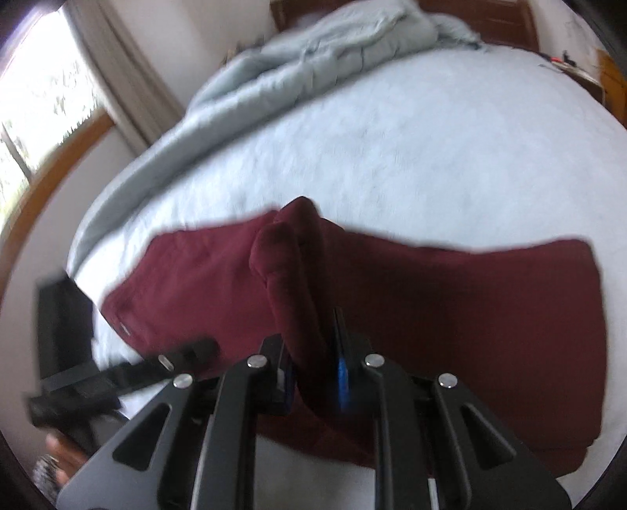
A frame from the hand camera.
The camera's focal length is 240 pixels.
**Question:** Taking 110 cm as the threshold, is the gray quilt at [314, 50] beyond it from the camera?
**Answer:** no

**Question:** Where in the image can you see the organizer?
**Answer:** I don't see the organizer anywhere in the frame.

**Question:** Can the camera see the bed right now?
**Answer:** yes

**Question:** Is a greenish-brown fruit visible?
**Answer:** no

